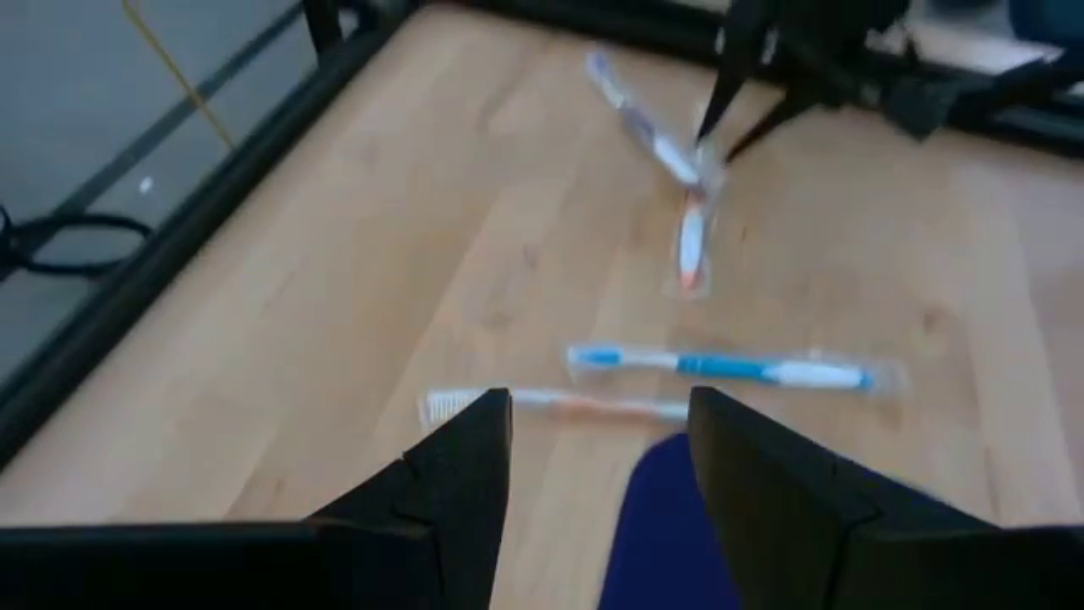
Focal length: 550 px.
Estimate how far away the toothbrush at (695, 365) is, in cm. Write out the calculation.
Actual span: about 18.6 cm
Endpoints: (567, 357), (876, 378)
Apparent span = sqrt((876 - 567)^2 + (378 - 357)^2) = 310 px
Distance = focal length * actual span / apparent span = 550 * 18.6 / 310 = 33.0 cm
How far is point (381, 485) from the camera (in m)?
0.067
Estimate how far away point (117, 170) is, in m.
1.490
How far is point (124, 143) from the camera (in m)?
1.583
